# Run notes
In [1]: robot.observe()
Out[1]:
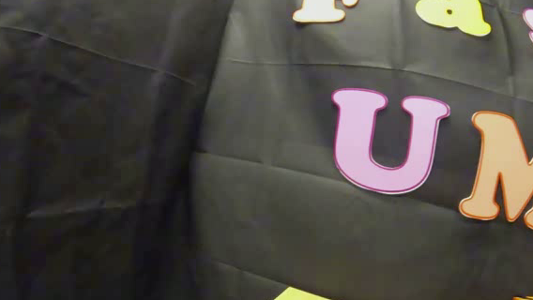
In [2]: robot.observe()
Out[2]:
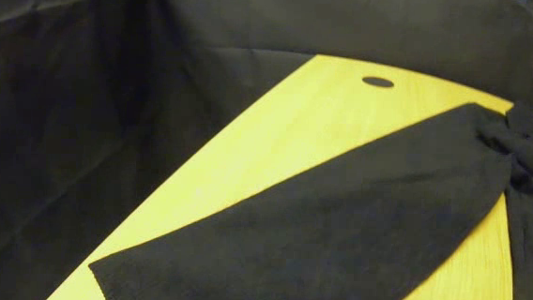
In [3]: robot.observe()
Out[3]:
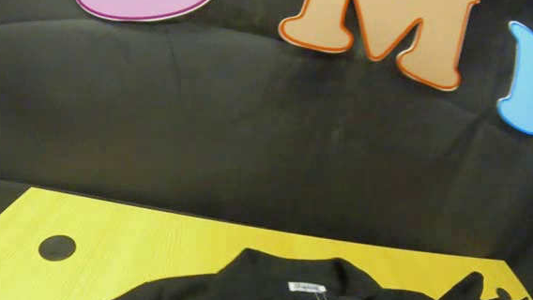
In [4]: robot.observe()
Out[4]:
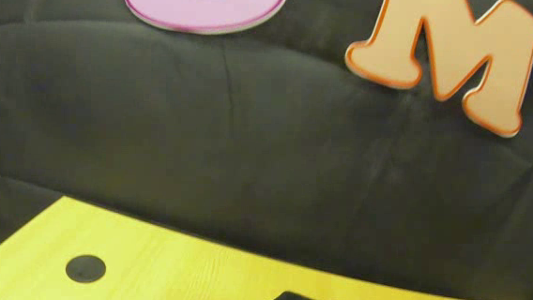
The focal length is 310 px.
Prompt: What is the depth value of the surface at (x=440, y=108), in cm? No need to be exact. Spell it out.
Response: Thirty-eight centimetres

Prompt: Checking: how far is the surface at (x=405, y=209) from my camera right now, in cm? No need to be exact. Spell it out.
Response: Forty-two centimetres

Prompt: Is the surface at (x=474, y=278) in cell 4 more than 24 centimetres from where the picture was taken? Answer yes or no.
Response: Yes

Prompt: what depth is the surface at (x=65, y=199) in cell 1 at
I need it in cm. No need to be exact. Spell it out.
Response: Forty-eight centimetres

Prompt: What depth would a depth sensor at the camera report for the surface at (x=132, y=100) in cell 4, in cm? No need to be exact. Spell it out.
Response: Forty centimetres

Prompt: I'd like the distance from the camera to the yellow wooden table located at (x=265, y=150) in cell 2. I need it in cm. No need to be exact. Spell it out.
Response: Twenty-five centimetres

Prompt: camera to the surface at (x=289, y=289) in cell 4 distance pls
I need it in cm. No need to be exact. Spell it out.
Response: Thirty-four centimetres

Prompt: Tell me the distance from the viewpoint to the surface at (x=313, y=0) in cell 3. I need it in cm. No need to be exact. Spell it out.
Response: Forty centimetres

